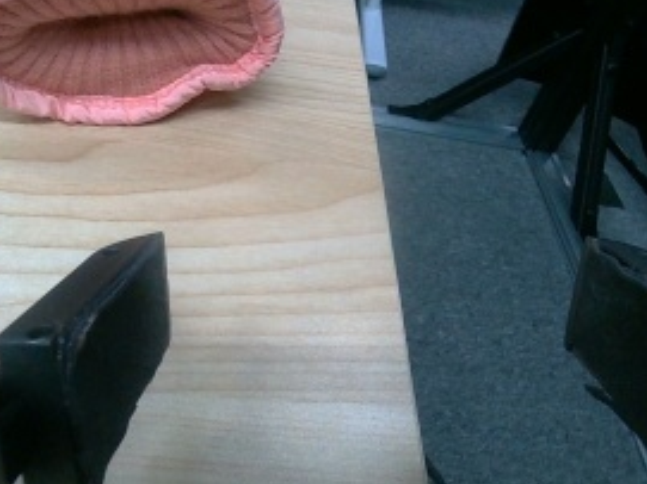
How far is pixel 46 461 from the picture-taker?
0.06 metres

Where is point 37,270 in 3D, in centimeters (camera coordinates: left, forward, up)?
(7.4, 13.2, -0.7)

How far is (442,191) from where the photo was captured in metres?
1.12

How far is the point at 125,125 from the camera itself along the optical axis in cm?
17.4

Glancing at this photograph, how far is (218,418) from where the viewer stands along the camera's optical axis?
0.381 feet

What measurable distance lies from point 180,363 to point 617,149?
148.3cm

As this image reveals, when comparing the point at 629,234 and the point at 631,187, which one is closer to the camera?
the point at 629,234

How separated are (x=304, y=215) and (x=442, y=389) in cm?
71.6

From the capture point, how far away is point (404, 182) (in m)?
1.12

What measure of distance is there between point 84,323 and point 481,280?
38.12 inches

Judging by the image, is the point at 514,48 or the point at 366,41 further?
the point at 366,41

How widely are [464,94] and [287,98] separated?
1.09 meters

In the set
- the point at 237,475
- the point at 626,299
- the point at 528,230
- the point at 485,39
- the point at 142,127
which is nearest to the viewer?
the point at 626,299

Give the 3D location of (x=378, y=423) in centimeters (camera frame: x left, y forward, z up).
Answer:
(-1.3, 12.3, -4.3)

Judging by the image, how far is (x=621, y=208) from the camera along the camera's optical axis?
4.068 ft

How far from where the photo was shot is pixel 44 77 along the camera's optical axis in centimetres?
15.9

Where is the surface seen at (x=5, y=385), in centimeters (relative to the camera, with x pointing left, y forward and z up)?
(3.8, 6.1, -1.7)

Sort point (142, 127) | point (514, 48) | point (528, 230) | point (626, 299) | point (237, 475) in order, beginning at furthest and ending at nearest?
point (514, 48)
point (528, 230)
point (142, 127)
point (237, 475)
point (626, 299)

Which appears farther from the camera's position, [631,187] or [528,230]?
[631,187]

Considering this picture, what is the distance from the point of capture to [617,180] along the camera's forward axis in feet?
4.31

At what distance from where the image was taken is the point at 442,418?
77.9cm

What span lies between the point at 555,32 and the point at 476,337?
0.76 meters

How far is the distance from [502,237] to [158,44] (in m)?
0.99
